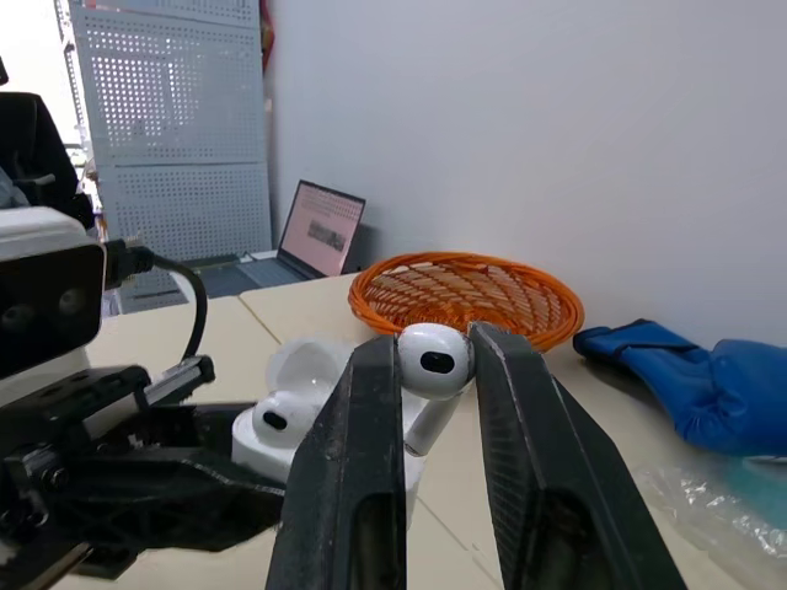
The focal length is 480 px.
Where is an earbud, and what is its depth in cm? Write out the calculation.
Pixel: (435, 353)
Opposite edges: (432, 323), (441, 400)
Span in pixels = √((441 - 432)² + (400 - 323)²) = 78 px
Physical span ≈ 1.6 cm
Distance = focal length × physical span / span in pixels = 480 × 1.6 / 78 = 9.8 cm
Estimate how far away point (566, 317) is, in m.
0.560
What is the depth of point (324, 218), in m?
1.104
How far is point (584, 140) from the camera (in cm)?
61.8
